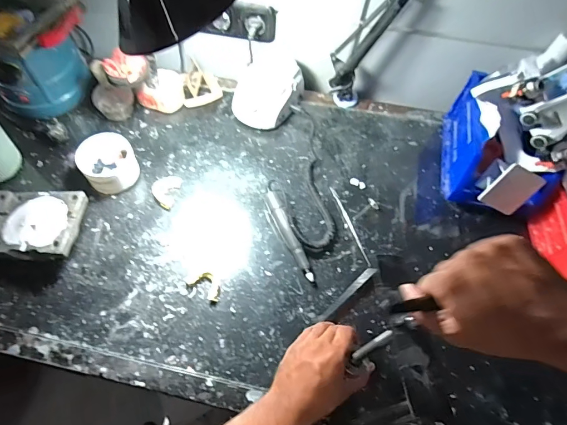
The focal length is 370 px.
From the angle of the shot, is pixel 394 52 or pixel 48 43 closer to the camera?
pixel 48 43

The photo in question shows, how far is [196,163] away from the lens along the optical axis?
69.5 centimetres

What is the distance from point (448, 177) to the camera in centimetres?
70.9

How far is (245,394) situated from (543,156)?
1.798 ft

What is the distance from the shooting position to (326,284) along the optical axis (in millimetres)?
604

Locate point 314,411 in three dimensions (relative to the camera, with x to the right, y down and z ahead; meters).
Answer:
(0.034, 0.231, 0.438)

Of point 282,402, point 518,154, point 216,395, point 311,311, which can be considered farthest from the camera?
point 518,154

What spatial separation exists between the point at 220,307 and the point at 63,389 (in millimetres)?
876

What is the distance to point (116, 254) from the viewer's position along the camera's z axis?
1.947ft

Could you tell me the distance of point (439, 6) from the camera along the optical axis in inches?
25.79

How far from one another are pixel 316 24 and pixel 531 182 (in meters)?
0.47

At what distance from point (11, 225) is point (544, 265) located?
0.67 metres

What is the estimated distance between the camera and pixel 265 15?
71.1cm

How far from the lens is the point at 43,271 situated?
0.56 meters

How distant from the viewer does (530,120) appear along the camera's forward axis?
1.799 feet

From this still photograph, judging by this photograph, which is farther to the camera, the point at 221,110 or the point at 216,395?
the point at 221,110

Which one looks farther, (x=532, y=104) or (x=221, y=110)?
(x=221, y=110)

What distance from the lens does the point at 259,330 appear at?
1.842 ft

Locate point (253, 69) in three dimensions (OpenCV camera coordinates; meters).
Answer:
(-0.063, -0.290, 0.754)

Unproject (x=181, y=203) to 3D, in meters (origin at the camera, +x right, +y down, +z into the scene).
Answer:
(-0.184, -0.015, 0.653)

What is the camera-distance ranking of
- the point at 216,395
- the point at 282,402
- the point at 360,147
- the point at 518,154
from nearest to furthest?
the point at 282,402
the point at 216,395
the point at 518,154
the point at 360,147

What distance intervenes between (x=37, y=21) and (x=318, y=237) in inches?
24.63

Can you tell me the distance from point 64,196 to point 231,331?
1.152 feet
